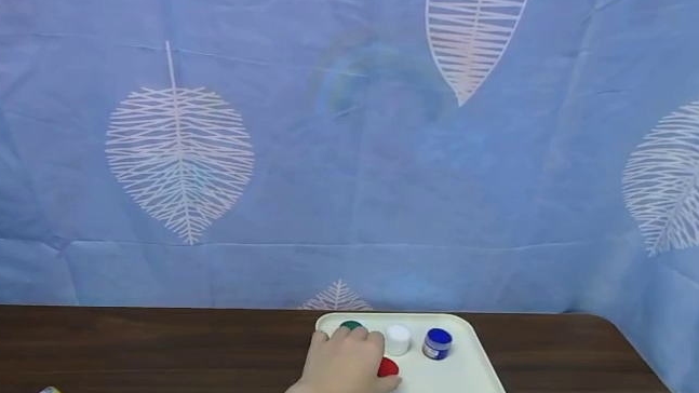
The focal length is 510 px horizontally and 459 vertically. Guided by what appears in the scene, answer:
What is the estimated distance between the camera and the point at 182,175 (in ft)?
1.918

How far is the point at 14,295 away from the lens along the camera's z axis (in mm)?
675

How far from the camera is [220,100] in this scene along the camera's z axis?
546 millimetres

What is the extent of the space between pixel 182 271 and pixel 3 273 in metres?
0.247

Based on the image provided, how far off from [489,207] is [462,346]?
8.29 inches

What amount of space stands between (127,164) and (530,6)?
0.448 metres

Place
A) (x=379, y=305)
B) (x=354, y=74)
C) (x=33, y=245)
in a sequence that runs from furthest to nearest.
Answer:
(x=379, y=305), (x=33, y=245), (x=354, y=74)

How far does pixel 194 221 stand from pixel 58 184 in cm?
16.4

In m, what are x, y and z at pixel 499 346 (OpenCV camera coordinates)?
(0.200, 0.225, 0.709)

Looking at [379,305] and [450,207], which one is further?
[379,305]

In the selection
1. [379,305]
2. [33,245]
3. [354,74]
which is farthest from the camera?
[379,305]

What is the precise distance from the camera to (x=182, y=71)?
520mm

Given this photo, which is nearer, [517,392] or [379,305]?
[517,392]

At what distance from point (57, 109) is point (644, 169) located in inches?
26.97

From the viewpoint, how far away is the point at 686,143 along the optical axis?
669mm

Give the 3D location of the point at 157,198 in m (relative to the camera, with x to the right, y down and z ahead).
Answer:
(-0.230, 0.001, 0.595)

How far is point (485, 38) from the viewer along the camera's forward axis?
540 millimetres

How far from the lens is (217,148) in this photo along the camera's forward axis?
578 mm

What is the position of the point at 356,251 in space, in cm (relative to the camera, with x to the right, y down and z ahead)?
(0.8, 8.1, 69.1)

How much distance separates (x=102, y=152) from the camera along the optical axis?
551 millimetres

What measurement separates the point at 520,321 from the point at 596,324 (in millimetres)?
118

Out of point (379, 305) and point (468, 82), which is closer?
point (468, 82)

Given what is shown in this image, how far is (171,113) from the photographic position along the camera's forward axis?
0.539 m
